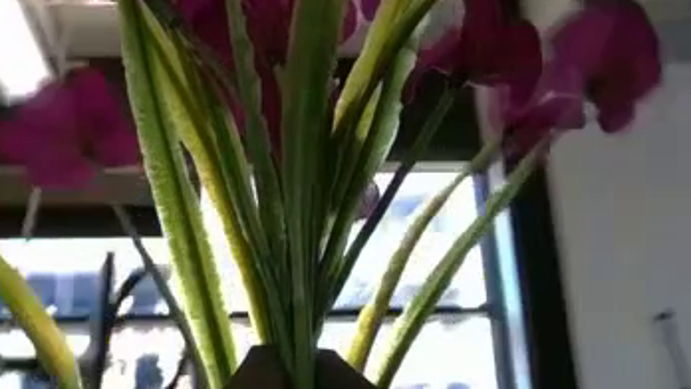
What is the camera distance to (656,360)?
112.24 inches

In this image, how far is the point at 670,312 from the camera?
2.91m

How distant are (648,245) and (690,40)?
962 mm

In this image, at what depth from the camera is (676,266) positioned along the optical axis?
9.733 feet

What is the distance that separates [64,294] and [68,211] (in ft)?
1.16

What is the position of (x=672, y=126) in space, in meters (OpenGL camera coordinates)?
(1.405, 0.285, -3.124)

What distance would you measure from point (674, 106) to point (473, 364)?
1442 mm

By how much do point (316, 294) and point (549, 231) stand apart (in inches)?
21.49

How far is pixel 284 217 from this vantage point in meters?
0.11

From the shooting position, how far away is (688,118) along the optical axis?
3141 mm

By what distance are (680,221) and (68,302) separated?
2627 millimetres

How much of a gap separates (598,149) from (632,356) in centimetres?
89.5

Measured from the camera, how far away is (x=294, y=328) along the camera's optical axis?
0.10m

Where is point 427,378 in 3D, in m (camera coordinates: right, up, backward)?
(0.355, -0.813, -2.867)

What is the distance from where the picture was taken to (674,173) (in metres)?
3.07

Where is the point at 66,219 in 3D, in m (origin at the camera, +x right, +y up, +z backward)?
(-1.172, -0.098, -2.565)

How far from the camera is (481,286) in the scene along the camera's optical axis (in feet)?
9.93

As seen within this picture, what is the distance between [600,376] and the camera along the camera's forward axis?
2802mm
